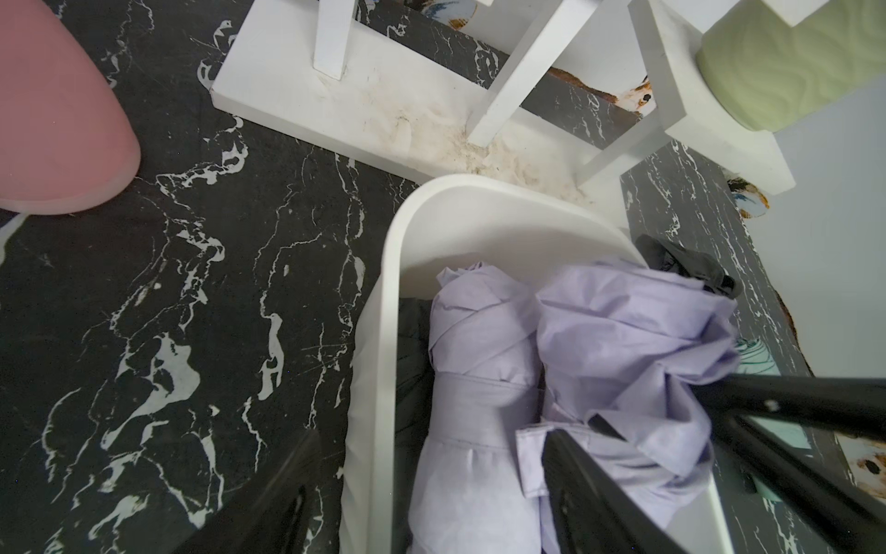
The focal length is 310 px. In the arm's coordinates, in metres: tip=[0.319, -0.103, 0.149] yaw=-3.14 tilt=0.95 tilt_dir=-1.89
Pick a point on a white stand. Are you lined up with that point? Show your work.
White stand: pixel (561, 20)
Where the gripper would land if lowered vertically: (350, 429)
Error right in the picture ~ 0.095 m
Error up in the picture ~ 0.252 m
Picture right, in the arm's axes = (cos(yaw), sin(yaw)) = (cos(-3.14), sin(-3.14)) = (-1.000, -0.002)
Picture up, in the arm's axes = (-sin(yaw), cos(yaw)) = (0.002, -1.000)
Move = error right * picture right + error up * picture up = 0.095 * (-1.000, -0.002) + 0.252 * (0.002, -1.000) = (-0.094, -0.252) m
Goal = tip + move = (0.319, -0.103) + (-0.094, -0.252) = (0.225, -0.355) m
Distance to move = sqrt((-0.094)**2 + (-0.252)**2) = 0.269 m
Lined up (within 0.02 m)? 0.269 >= 0.02, so no
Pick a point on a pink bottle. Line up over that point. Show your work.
Pink bottle: pixel (69, 145)
Where the gripper would land if lowered vertically: (350, 429)
Error right in the picture ~ -0.164 m
Error up in the picture ~ 0.125 m
Picture right, in the arm's axes = (cos(yaw), sin(yaw)) = (cos(-3.14), sin(-3.14)) = (-1.000, -0.002)
Picture up, in the arm's axes = (-sin(yaw), cos(yaw)) = (0.002, -1.000)
Move = error right * picture right + error up * picture up = -0.164 * (-1.000, -0.002) + 0.125 * (0.002, -1.000) = (0.164, -0.125) m
Goal = tip + move = (0.319, -0.103) + (0.164, -0.125) = (0.483, -0.228) m
Distance to move = sqrt(0.164**2 + (-0.125)**2) = 0.206 m
Already lined up (within 0.02 m)? 0.206 >= 0.02, so no
